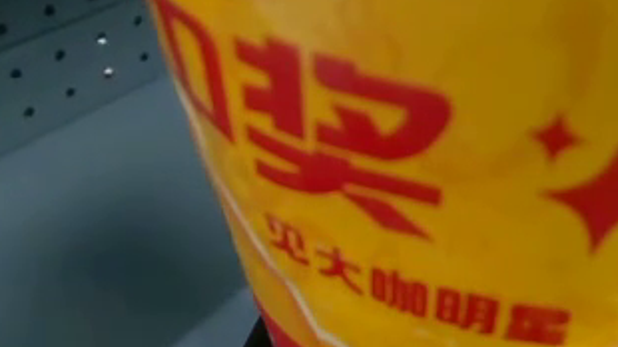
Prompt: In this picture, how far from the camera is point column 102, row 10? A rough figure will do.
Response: I'd estimate 390 millimetres.

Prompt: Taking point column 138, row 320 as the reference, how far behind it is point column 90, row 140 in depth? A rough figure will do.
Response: Point column 90, row 140 sits 85 millimetres further back.

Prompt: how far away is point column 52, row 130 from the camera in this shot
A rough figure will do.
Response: Approximately 403 millimetres.

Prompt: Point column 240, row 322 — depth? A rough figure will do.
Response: 321 millimetres, roughly.

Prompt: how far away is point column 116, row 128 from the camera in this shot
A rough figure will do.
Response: I'd say 411 millimetres.

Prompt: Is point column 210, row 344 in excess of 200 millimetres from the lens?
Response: Yes

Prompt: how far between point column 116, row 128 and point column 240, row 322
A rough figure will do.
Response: Estimated: 151 millimetres.

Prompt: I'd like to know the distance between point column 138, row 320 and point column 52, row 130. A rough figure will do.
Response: Around 139 millimetres, point to point.

